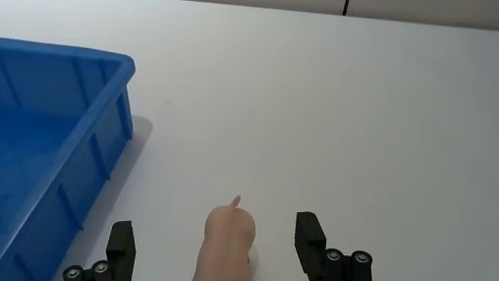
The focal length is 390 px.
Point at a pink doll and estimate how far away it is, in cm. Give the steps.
Pixel: (225, 268)
Opposite edges: (200, 251), (249, 256)
Size in pixels = √((249 − 200)² + (256 − 251)²) = 49 px
Physical size ≈ 2.7 cm
Distance = focal length × physical size ÷ size in pixels = 390 × 2.7 ÷ 49 = 21.5 cm
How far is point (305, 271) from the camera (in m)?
0.159
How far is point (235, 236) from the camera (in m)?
0.217
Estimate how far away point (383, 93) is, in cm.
37.9
